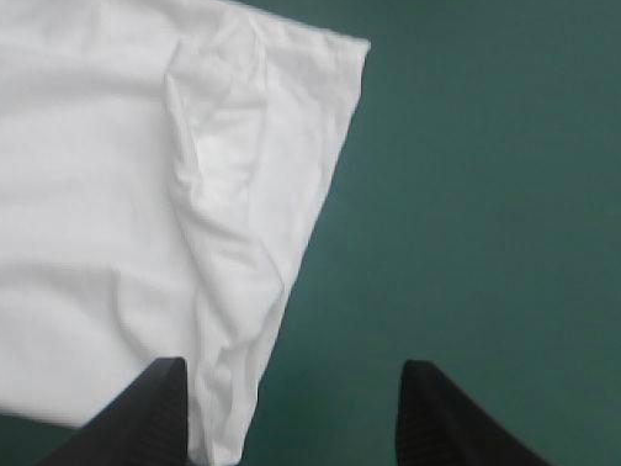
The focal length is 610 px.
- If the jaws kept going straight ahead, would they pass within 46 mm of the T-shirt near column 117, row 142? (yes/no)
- no
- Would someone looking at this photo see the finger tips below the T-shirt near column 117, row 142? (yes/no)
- yes
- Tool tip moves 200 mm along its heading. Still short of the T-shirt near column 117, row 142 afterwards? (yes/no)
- yes
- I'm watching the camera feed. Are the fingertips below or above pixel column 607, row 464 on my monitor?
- above
